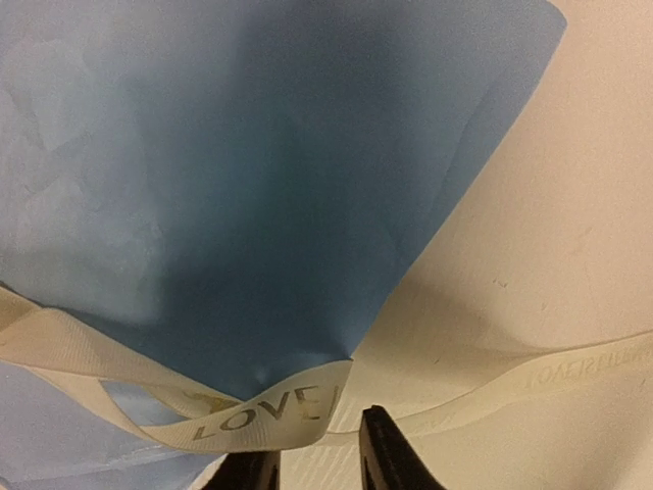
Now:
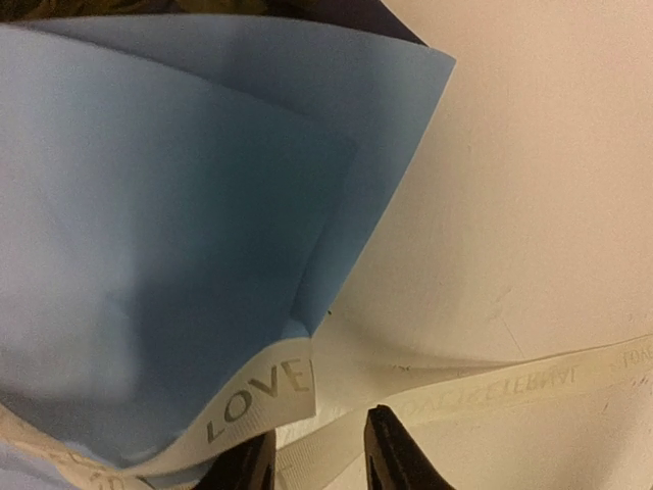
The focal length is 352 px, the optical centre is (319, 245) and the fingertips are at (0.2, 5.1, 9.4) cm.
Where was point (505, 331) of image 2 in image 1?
[586, 281]
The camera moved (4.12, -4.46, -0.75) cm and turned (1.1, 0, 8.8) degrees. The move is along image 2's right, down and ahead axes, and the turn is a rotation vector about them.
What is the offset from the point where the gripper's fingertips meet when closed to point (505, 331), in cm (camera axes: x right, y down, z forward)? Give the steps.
Same point in image 1: (586, 281)
Lens distortion: too large to triangulate
Depth: about 14.3 cm
Right of the camera: about 8.6 cm
Down from the camera: about 3.9 cm
Offset = (right, down, depth) - fingertips = (8.6, 3.9, 14.3) - (0.2, 5.1, 9.4) = (8.4, -1.2, 4.9) cm
Between the fingers? no
